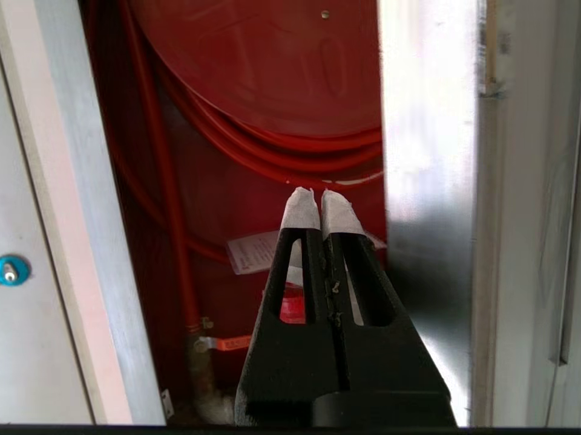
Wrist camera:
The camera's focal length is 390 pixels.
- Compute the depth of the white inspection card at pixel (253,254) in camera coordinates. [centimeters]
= 51.7
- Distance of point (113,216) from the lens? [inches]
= 16.4
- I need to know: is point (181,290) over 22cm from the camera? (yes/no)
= yes
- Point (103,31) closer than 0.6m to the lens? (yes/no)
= yes
